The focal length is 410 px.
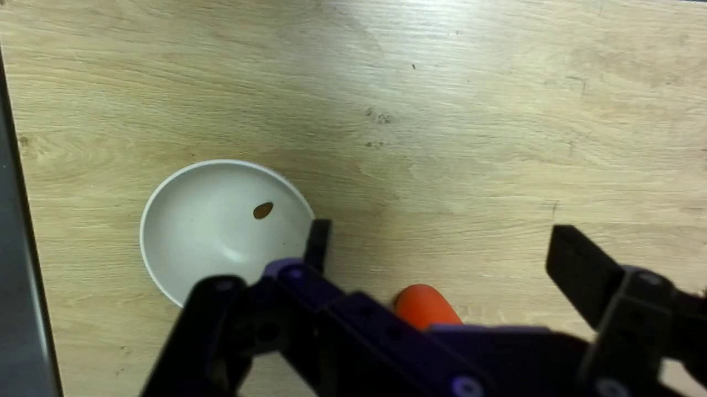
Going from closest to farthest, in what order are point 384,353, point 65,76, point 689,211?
point 384,353
point 65,76
point 689,211

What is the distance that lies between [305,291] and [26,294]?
1.556 feet

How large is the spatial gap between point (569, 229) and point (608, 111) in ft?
1.01

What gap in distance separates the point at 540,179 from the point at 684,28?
0.600 ft

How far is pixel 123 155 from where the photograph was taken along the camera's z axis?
390mm

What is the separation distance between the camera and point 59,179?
395mm

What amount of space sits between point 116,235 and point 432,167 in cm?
32.8

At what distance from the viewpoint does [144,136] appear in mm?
385

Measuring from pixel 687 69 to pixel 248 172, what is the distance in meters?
0.42

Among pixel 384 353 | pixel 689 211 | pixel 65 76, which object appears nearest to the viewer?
pixel 384 353

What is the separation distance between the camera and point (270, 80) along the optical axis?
37.4cm

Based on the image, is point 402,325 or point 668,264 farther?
point 668,264

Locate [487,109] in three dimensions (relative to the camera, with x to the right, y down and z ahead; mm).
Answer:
(126, -87, 388)

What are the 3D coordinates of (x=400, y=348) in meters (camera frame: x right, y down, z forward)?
(0.009, 0.030, 0.080)

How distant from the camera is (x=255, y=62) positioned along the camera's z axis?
1.211 ft

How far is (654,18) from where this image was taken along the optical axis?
0.37m

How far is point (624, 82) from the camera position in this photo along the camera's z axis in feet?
1.26

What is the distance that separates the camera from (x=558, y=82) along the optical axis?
15.09 inches

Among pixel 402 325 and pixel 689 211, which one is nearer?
pixel 402 325

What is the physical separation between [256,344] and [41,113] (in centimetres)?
39.1

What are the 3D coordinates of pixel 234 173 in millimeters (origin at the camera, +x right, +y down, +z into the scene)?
(-112, -24, 371)

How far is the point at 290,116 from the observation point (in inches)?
15.12

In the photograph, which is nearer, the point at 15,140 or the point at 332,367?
the point at 332,367
